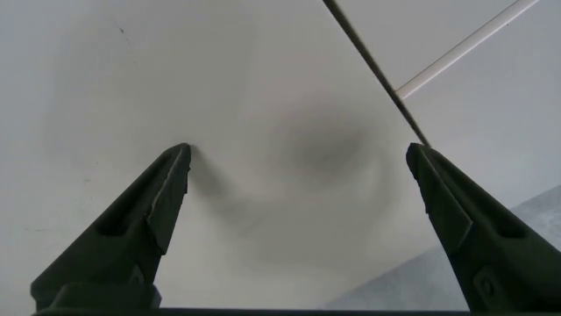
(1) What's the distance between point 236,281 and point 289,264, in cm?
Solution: 5.3 cm
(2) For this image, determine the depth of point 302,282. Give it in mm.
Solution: 311 mm
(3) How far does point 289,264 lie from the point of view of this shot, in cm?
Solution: 27.3 cm
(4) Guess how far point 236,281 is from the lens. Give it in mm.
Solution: 268 mm
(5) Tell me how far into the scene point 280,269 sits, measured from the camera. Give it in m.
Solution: 0.274 m
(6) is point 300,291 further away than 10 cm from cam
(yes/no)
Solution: yes
